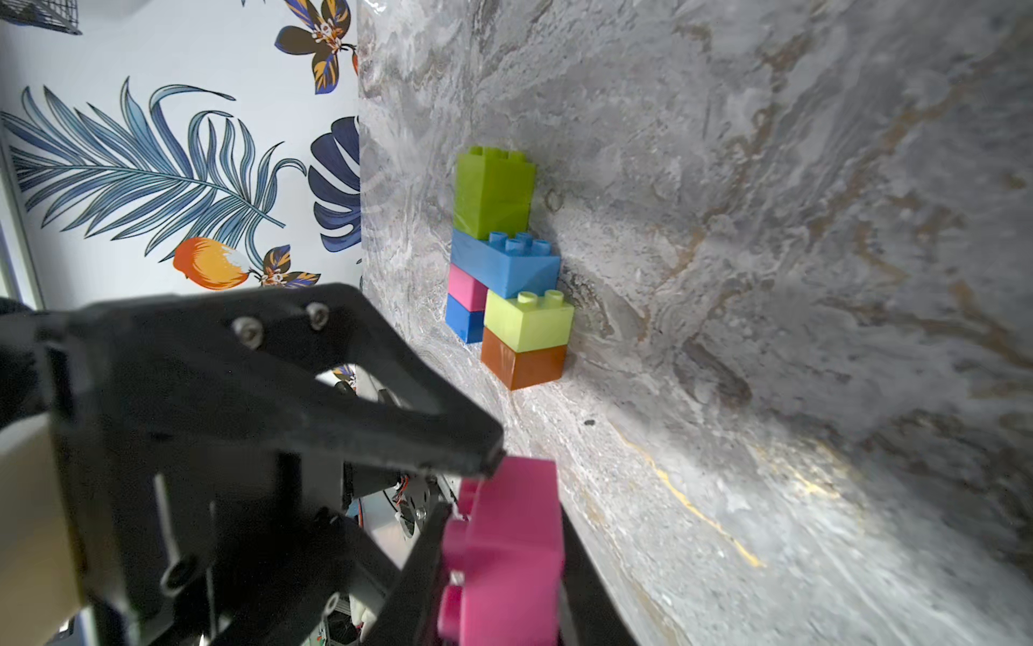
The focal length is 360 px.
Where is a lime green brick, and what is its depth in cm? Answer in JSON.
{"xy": [529, 321], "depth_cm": 16.2}
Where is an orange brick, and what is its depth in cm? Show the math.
Location: (522, 369)
Opposite edges: (481, 355), (561, 372)
Size in the image = sqrt((561 - 481)**2 + (372 - 355)**2) = 82 px
True size ~ 4.2 cm
Distance = focal length * true size / size in the image = 360 * 4.2 / 82 = 18.4 cm
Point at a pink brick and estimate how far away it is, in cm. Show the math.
Location: (503, 548)
Opposite edges: (441, 549), (564, 555)
Size in the image = sqrt((564 - 441)**2 + (555 - 549)**2) = 123 px
True size ~ 2.5 cm
Distance = focal length * true size / size in the image = 360 * 2.5 / 123 = 7.3 cm
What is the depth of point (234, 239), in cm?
53.7
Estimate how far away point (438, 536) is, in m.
0.079
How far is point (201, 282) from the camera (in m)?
0.533
